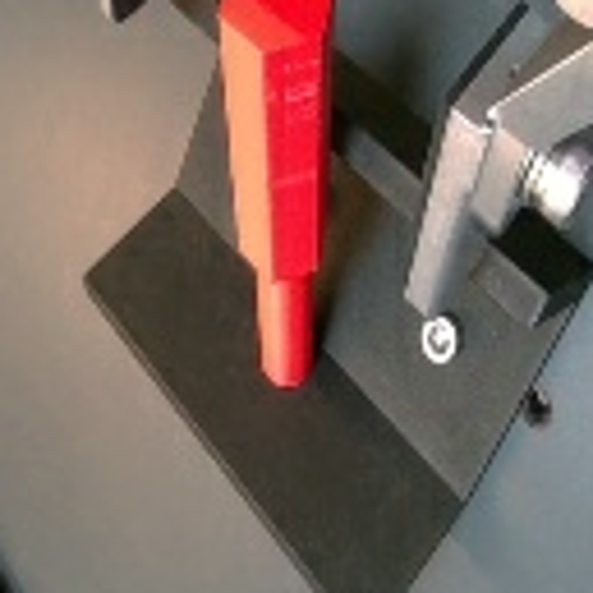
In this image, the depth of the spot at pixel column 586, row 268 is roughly 17.5 centimetres.
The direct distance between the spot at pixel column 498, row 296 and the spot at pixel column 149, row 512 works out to 17.0 centimetres.
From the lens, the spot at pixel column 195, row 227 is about 23.5 centimetres away.
